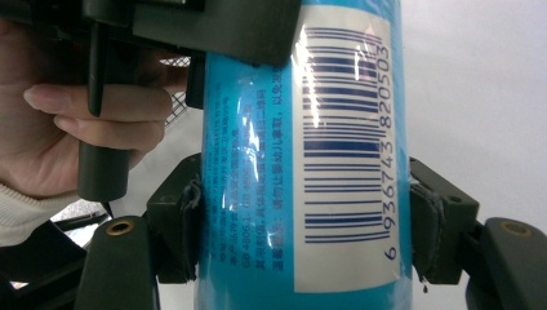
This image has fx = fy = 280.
Q: Depth check: is the spot at (307, 34) in front of the spot at (515, 57) from the camera's point of view?
A: yes
Q: For this image, determine the depth of the cylinder @ (258, 162). [inches] Just the number.
A: 2.5
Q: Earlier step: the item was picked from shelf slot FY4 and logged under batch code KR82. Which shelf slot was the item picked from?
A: Shelf slot FY4
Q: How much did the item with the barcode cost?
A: I can't tell its price from the photo.
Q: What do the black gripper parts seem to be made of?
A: They seem to be made of hard black plastic.
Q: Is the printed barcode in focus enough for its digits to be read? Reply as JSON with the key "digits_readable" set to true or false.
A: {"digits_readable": true}
